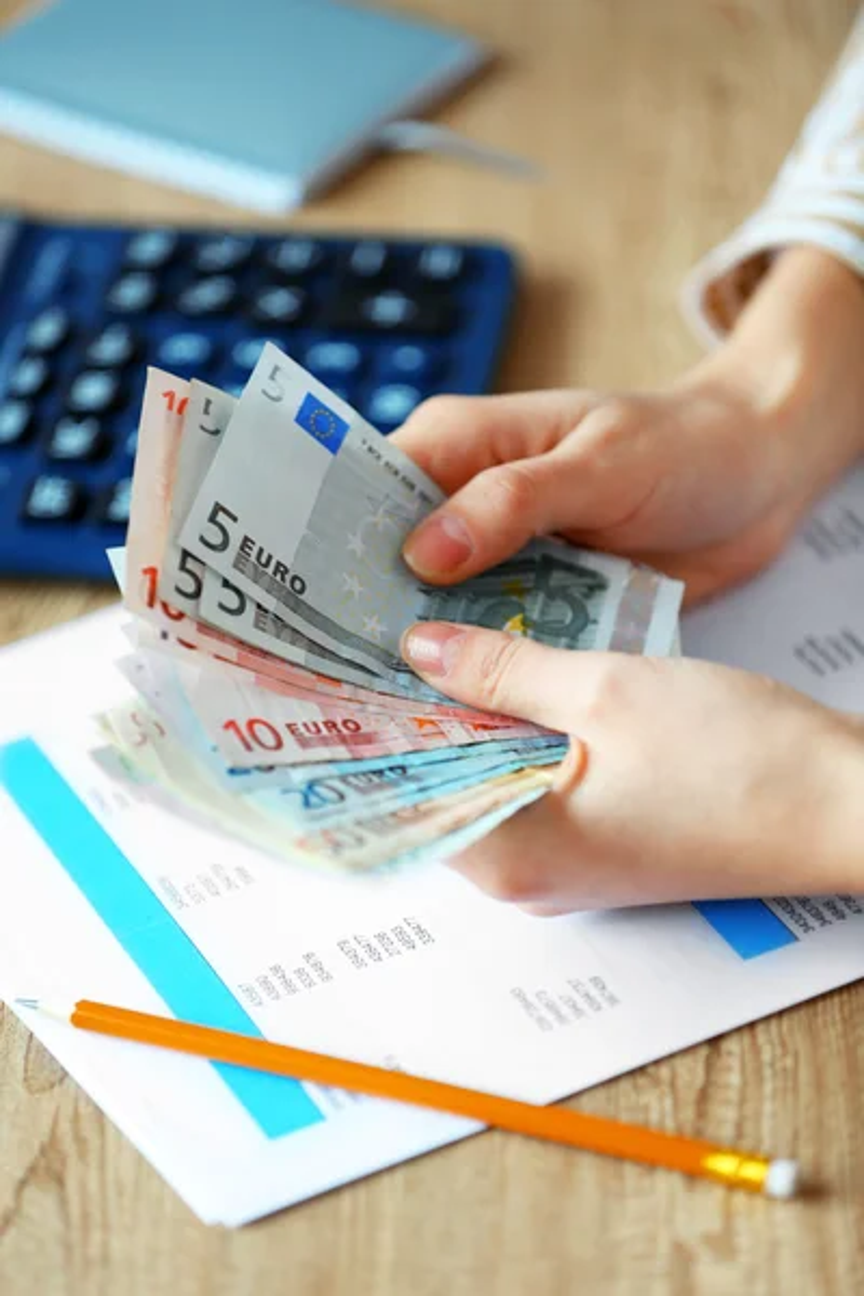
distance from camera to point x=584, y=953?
60.7 centimetres

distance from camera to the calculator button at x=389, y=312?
80.9 centimetres

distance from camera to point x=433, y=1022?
59.0 centimetres

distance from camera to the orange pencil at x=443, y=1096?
57.0 centimetres

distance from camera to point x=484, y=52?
97.8 centimetres

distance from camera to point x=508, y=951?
60.8 centimetres

